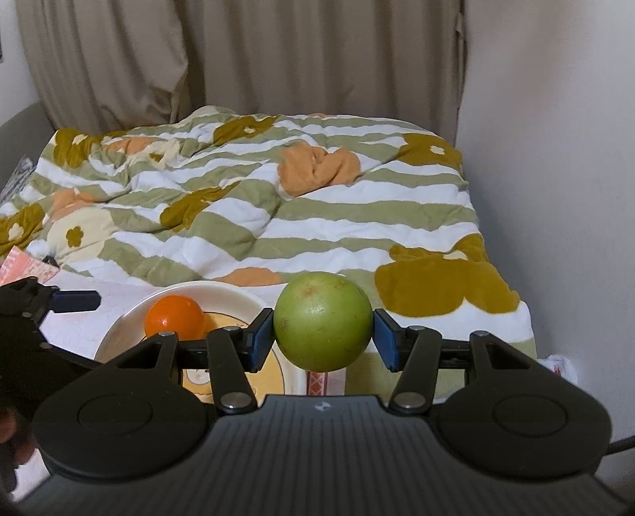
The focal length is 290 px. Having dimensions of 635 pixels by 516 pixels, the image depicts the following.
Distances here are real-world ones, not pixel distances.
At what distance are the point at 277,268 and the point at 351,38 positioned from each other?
974mm

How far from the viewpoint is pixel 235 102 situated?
3.919ft

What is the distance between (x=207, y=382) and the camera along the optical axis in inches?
8.77

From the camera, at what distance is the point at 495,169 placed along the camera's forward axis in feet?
2.531

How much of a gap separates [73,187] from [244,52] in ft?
2.854

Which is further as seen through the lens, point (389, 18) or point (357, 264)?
point (389, 18)

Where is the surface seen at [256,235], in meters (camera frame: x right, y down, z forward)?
(-0.140, -0.019, 0.637)

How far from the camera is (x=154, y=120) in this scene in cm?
115.3

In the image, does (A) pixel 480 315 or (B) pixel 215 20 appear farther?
(B) pixel 215 20

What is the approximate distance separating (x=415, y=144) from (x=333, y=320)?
874 mm

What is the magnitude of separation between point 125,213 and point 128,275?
0.751ft

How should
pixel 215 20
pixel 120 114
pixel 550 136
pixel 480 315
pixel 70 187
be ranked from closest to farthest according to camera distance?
pixel 480 315
pixel 550 136
pixel 70 187
pixel 215 20
pixel 120 114

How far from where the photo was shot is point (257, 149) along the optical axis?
89.5cm

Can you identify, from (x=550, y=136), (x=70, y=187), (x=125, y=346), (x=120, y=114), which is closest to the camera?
(x=125, y=346)

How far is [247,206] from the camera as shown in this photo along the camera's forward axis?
649 mm

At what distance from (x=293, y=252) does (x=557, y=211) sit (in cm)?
58.2

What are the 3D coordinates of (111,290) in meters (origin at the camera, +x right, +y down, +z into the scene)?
(-0.279, 0.062, 0.318)

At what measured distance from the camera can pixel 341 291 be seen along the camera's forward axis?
0.122m

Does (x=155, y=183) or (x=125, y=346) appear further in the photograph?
(x=155, y=183)

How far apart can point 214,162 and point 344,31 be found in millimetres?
720

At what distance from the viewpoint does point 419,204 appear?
65.4cm

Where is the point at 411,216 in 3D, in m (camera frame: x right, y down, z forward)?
(0.199, -0.060, 0.634)

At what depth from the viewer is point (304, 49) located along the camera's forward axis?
1007 millimetres
